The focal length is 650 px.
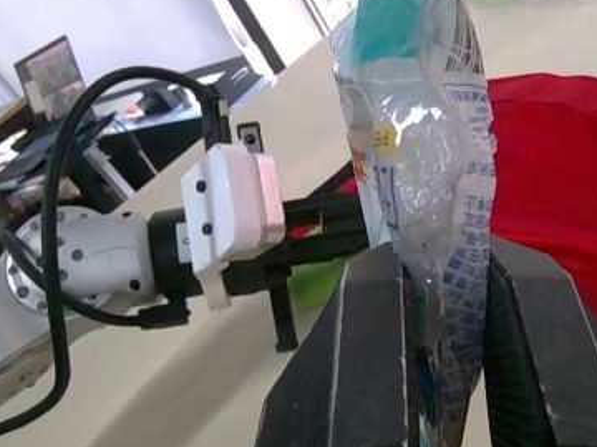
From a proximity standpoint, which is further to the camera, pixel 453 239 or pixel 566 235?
pixel 566 235

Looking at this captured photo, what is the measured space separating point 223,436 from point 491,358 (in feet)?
0.938

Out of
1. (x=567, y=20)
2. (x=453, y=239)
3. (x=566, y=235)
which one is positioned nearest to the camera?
(x=453, y=239)

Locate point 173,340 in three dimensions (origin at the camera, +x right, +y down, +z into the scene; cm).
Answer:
(-8.2, 7.7, 43.8)

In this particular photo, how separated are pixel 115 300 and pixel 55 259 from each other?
0.043 m

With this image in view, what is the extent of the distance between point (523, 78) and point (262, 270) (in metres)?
0.224

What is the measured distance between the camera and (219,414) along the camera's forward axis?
1.154ft

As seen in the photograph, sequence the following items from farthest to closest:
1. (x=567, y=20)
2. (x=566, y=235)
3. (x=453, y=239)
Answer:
(x=567, y=20), (x=566, y=235), (x=453, y=239)

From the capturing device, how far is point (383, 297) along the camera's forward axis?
72mm

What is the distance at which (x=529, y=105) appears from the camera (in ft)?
1.265

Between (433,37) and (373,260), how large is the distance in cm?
3.2

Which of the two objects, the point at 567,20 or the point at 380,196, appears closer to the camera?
the point at 380,196

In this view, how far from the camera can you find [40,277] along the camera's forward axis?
0.329 m

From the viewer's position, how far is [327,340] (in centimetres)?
6.8

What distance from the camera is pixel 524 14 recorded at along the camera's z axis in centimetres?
53.3

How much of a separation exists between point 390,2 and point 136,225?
278 millimetres

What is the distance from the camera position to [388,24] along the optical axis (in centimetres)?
8.9

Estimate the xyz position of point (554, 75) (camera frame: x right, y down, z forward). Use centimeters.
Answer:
(16.0, -9.3, 39.2)

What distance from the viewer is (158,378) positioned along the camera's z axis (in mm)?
413

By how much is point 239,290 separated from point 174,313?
43mm

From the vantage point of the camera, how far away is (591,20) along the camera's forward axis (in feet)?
1.528

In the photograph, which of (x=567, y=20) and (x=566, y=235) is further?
(x=567, y=20)

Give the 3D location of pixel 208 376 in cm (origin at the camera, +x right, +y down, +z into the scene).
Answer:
(-5.2, 8.9, 38.4)
